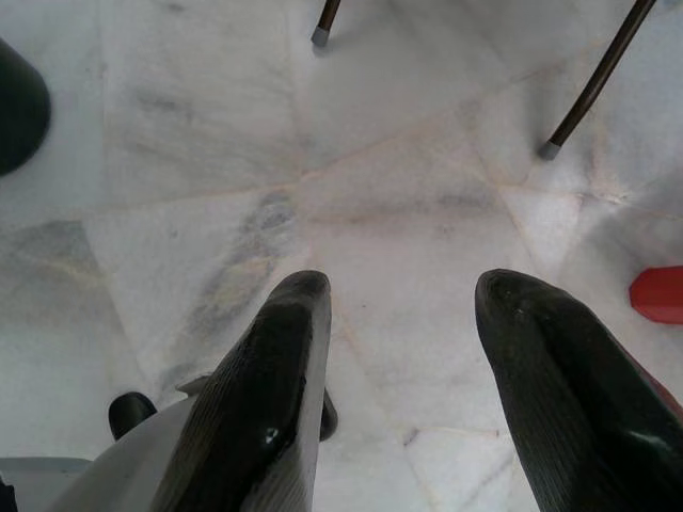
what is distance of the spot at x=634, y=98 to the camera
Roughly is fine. I'd estimate 0.72 meters.
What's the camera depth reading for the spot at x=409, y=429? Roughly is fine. About 0.67 meters from the camera.
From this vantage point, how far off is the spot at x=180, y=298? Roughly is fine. The spot at x=180, y=298 sits about 0.68 meters away.
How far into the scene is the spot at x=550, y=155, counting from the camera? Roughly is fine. It's about 0.71 meters away.
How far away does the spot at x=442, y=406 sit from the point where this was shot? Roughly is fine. 0.68 meters.
